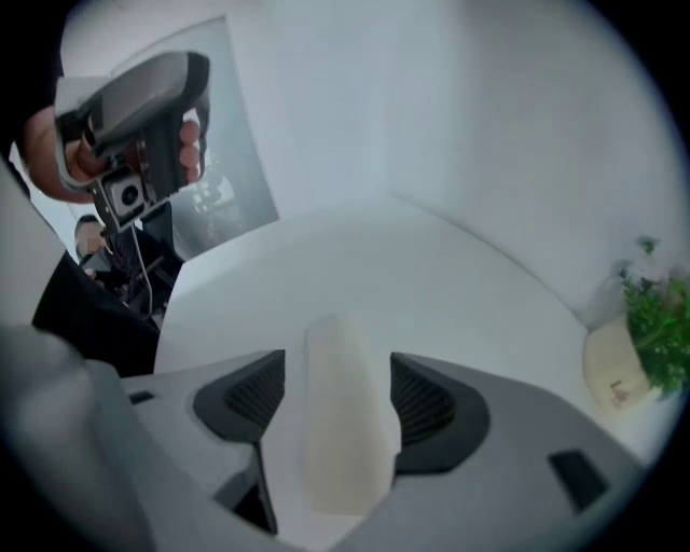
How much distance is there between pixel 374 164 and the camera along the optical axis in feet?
1.323

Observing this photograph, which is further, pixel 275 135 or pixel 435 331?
pixel 275 135

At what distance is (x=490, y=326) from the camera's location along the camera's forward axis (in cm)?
15.4

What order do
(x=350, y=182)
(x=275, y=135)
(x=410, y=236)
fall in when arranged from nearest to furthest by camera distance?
1. (x=410, y=236)
2. (x=350, y=182)
3. (x=275, y=135)

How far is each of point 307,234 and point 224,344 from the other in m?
0.241

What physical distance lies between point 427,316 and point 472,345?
0.062 metres

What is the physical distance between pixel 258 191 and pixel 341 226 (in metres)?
1.557

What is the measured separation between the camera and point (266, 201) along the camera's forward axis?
1525 mm

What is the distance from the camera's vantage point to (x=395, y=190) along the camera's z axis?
0.399 m

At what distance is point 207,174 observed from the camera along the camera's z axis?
3.513ft

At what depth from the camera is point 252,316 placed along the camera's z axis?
20.0 centimetres

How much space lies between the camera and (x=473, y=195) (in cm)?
24.4

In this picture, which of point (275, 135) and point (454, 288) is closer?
point (454, 288)

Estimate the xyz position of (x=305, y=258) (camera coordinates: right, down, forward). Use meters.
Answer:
(-0.067, -0.028, 0.270)

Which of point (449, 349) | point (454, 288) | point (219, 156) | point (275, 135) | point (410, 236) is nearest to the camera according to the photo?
point (449, 349)

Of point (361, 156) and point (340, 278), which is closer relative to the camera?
point (340, 278)

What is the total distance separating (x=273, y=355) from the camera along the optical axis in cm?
8.3

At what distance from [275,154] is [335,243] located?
1.108m

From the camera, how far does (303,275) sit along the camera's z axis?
244 mm

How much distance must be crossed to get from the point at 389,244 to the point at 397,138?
270 mm

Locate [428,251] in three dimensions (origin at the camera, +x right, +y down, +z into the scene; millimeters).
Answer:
(140, -39, 254)

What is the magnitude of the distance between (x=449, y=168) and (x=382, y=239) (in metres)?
0.203

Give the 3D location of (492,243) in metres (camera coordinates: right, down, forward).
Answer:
(0.286, -0.062, 0.251)
